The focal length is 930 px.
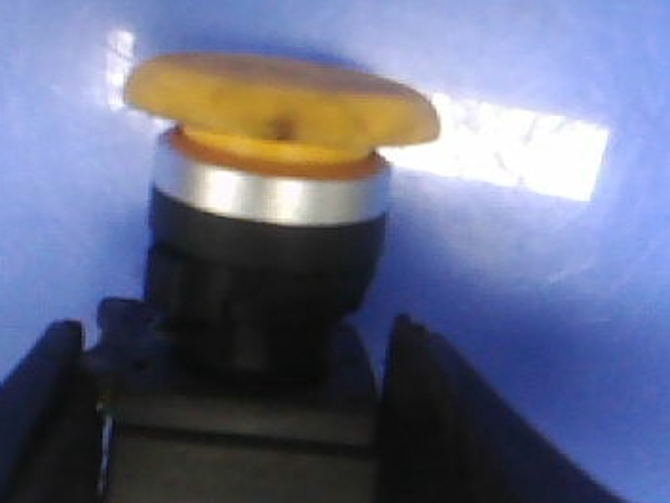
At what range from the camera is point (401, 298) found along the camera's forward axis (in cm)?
16.0

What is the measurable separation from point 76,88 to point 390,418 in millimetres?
71

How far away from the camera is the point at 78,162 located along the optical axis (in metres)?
0.147

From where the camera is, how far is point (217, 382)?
4.48 inches

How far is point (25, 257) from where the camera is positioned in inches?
5.89

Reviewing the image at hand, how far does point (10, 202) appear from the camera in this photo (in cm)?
14.7

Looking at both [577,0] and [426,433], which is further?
[577,0]

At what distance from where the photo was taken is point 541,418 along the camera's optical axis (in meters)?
0.166

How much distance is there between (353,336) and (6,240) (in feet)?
0.197

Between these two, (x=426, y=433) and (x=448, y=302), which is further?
(x=448, y=302)

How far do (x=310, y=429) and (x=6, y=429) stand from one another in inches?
1.46

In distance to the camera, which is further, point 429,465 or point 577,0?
point 577,0

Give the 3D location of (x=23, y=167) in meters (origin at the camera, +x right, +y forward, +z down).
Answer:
(-0.050, 0.146, -0.013)

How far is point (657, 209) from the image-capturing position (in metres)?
0.159

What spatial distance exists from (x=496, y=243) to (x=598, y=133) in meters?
0.024

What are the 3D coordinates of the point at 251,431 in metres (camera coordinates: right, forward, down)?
(-0.010, 0.113, 0.021)

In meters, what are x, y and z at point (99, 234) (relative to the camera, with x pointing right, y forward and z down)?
(-0.039, 0.150, -0.003)

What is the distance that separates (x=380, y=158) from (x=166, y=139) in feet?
0.091

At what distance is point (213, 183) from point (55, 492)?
39mm

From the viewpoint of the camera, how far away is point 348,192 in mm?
114

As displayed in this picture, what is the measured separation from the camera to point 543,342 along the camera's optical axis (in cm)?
16.3
